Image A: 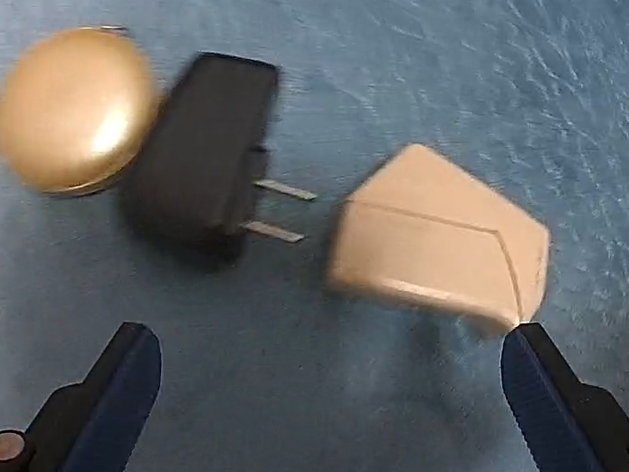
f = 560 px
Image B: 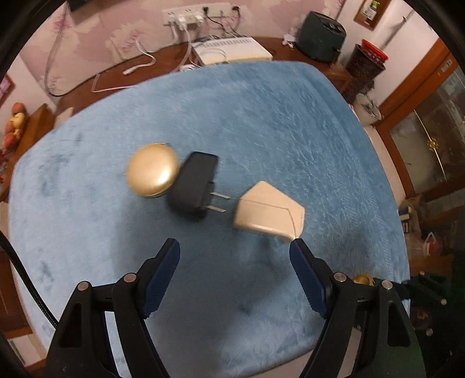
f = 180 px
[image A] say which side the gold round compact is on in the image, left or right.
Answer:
left
